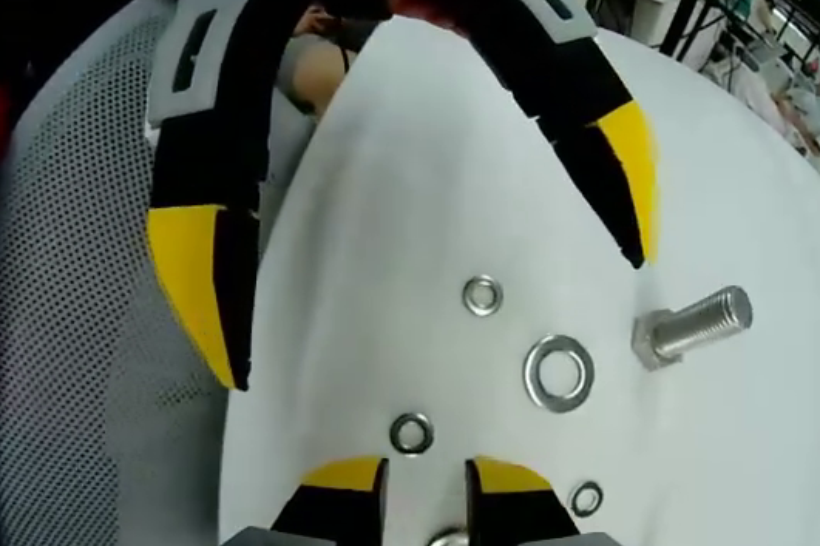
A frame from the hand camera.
To grasp the small washer seen at (420, 448), what opening width is needed?
A: 1.9 centimetres
B: 3.2 centimetres
A
